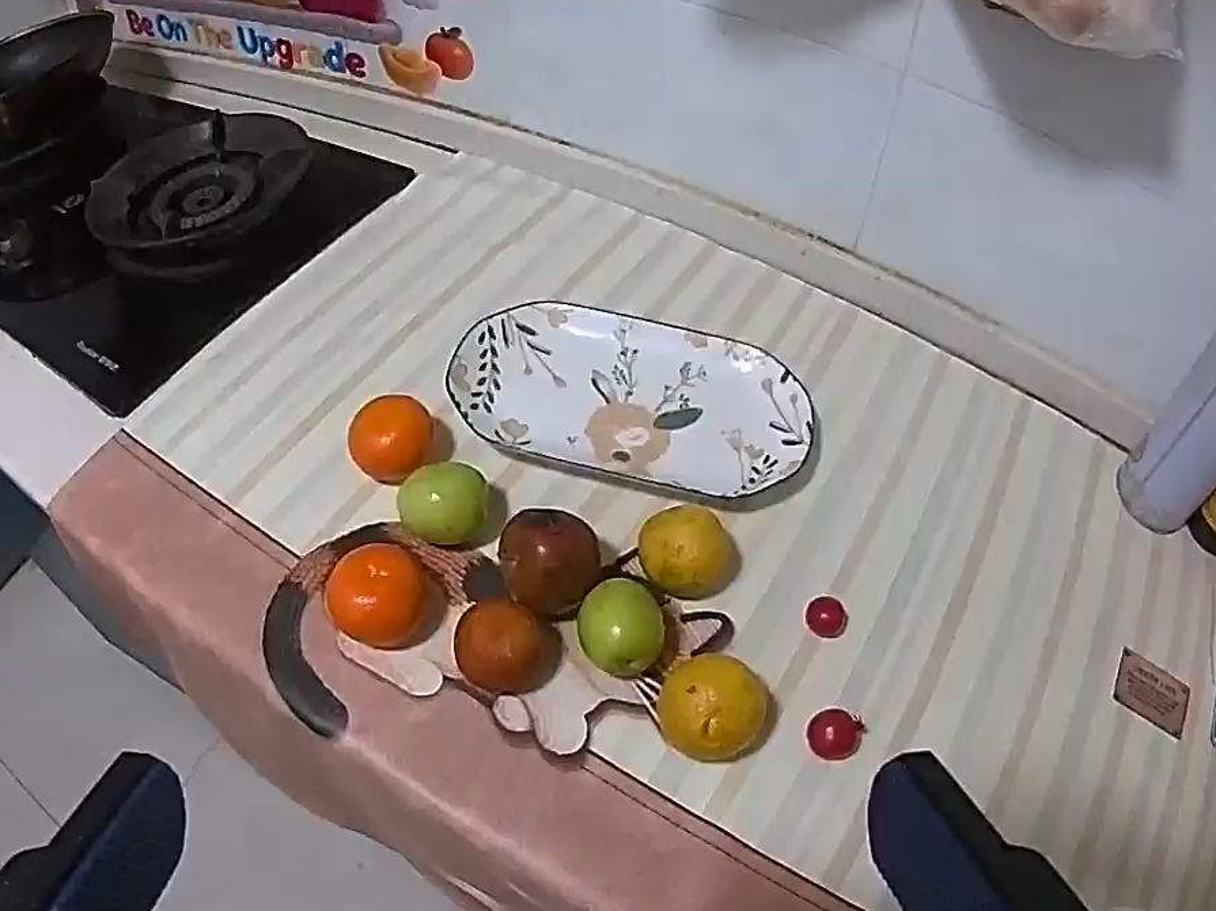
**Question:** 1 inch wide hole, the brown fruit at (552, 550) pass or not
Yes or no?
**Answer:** no

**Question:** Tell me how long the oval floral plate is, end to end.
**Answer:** 11.2 inches

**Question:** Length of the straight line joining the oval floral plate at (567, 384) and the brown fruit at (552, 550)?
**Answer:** 7.5 inches

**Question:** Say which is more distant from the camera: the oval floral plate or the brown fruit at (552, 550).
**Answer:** the oval floral plate

